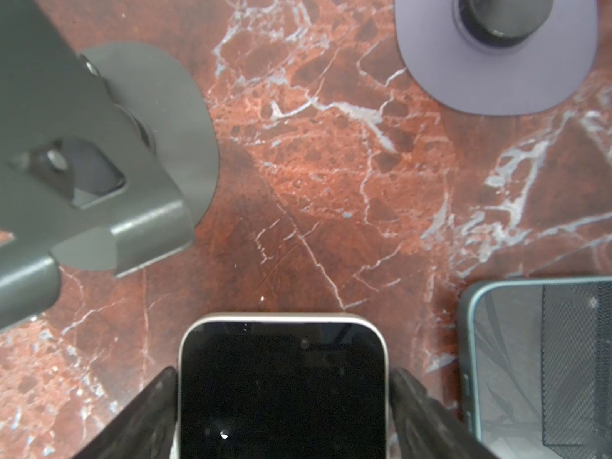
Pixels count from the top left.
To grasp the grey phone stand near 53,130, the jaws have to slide left.
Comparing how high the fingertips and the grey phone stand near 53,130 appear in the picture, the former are lower.
